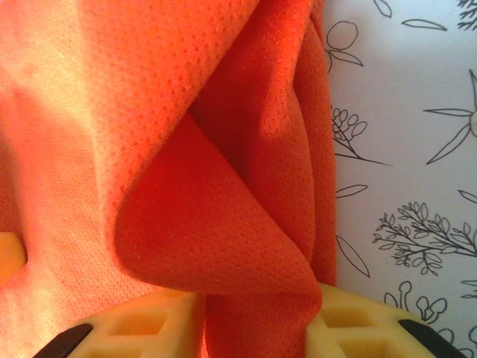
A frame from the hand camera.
Prompt: Vertical misalignment, gripper frame, to the orange cloth at (x=201, y=186): how much and which way?
Response: In the end effector frame, the vertical misalignment between the approach axis and the orange cloth at (x=201, y=186) is 0.040 m up.

Prompt: What is the lateral distance, with direction, from the gripper tips to the orange cloth at (x=201, y=186)?
Response: The left-right offset of the orange cloth at (x=201, y=186) with respect to the end effector is 0.011 m left.

Prompt: Find the distance between the orange cloth at (x=201, y=186) and the camera.
Response: The range from the camera to the orange cloth at (x=201, y=186) is 0.070 m.

